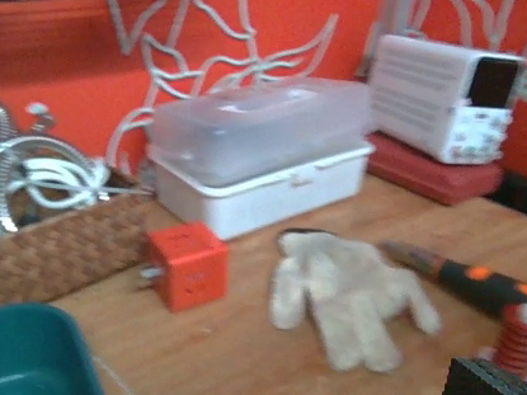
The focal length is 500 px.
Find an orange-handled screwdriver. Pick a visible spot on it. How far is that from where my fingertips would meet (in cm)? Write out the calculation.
Where the fingertips would meet: pixel (205, 383), depth ≈ 9.5 cm
Orange-handled screwdriver: pixel (485, 288), depth ≈ 45.3 cm
Forward = object depth - fingertip depth = 45.3 - 9.5 = 35.8 cm
Right of the fingertips ≈ 26.2 cm
Down from the fingertips ≈ 4.0 cm
Distance = √(forward² + right² + down²) = √(35.8² + 26.2² + 4.0²) = 44.5 cm
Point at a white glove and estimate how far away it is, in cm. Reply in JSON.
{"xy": [326, 272], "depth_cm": 48.9}
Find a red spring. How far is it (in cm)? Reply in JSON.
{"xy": [525, 333], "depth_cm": 34.9}
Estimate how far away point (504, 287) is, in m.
0.443
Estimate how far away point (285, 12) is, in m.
0.718
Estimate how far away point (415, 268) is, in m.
0.521
